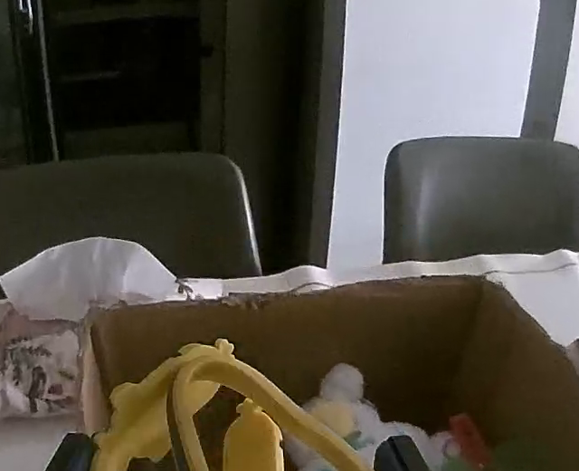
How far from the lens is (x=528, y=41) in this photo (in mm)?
1443

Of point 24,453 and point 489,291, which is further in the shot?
point 24,453

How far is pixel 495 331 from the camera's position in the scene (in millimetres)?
311

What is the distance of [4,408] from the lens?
354 millimetres

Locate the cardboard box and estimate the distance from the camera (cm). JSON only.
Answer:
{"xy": [559, 378], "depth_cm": 25.8}

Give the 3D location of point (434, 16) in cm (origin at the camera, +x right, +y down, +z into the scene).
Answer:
(38.4, -57.5, 134.5)

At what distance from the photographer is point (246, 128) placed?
1.617m

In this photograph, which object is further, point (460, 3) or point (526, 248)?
point (460, 3)

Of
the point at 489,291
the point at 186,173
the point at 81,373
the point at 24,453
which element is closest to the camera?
the point at 81,373

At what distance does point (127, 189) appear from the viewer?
0.554 metres

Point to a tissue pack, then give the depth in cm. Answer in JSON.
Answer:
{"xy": [36, 358], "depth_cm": 37.2}

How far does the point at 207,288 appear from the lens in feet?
1.594

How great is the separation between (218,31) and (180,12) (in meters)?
0.118

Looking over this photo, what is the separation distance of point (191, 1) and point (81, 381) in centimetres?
138.2

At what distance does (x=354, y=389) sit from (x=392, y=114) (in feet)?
4.063

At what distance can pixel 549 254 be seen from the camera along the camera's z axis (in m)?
0.670

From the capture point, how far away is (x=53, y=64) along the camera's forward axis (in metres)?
1.296

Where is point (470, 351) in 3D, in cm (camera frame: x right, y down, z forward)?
(11.6, 7.1, 33.5)

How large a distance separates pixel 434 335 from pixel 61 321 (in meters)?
0.269

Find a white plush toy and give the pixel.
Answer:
(334,412)
